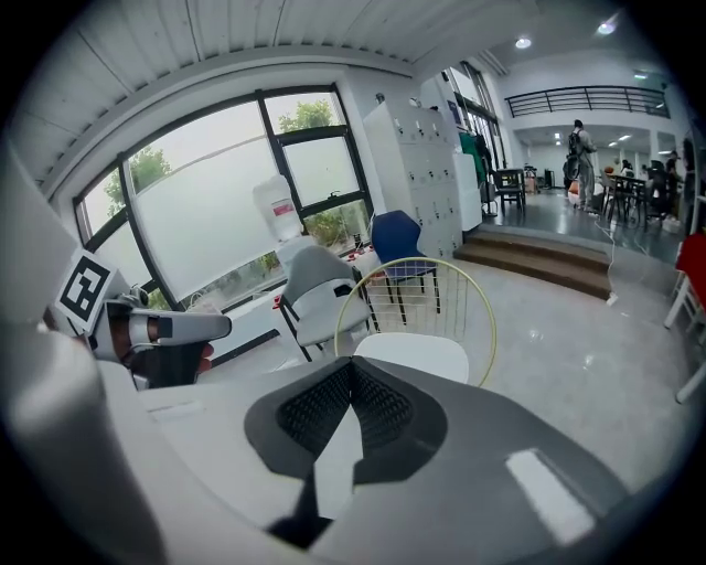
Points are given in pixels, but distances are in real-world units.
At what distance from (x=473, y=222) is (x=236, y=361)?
10.961 ft

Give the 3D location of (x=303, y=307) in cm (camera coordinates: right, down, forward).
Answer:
(-39.8, 24.6, 130.6)

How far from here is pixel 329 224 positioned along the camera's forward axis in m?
1.965

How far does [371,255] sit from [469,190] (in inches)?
63.80

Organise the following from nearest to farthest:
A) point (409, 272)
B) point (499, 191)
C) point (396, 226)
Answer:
point (409, 272) < point (396, 226) < point (499, 191)

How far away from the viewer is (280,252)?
1125 millimetres

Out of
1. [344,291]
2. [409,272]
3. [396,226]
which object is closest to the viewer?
[409,272]

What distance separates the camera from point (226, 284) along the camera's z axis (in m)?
1.596

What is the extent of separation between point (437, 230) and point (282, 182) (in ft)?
5.213

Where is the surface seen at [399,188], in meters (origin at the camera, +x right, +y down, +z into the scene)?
(0.463, -0.878, 1.497)

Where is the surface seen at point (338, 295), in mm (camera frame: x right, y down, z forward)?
(-152, 186, 1682)

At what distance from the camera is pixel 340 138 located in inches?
64.68

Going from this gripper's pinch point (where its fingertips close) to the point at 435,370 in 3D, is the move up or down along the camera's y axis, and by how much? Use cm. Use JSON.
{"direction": "down", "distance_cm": 24.6}

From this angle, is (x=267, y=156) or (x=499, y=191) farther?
(x=499, y=191)

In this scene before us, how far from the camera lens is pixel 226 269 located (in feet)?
5.012

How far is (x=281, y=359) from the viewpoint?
1309mm

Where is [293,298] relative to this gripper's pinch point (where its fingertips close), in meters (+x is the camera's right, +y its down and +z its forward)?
(-0.370, 0.084, 0.917)

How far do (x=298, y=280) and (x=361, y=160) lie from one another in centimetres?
166.6

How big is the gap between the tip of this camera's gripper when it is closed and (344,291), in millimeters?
1574

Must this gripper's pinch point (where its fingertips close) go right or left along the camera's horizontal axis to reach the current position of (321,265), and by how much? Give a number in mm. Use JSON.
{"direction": "left", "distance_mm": 206}

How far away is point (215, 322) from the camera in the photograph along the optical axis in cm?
13.6

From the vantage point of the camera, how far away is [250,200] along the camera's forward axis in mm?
1443

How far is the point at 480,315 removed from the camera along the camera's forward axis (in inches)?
42.61

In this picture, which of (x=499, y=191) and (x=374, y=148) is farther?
(x=499, y=191)

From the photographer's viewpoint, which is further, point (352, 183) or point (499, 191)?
point (499, 191)

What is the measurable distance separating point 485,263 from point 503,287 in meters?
0.475

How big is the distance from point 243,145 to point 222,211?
71.8 cm
